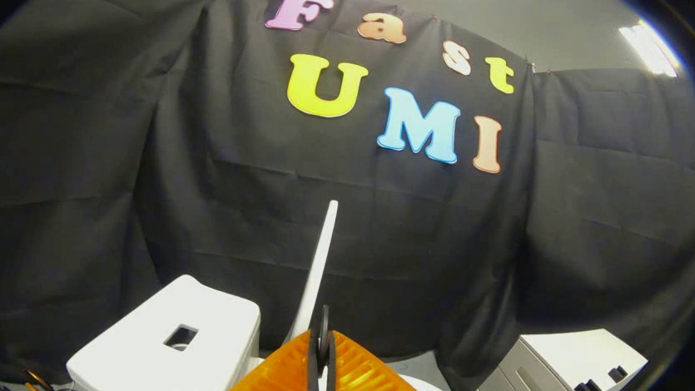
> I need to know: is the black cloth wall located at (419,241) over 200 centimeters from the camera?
No.
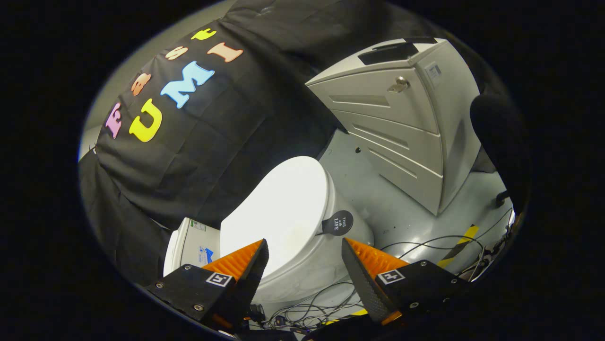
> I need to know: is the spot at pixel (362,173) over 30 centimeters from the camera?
Yes.
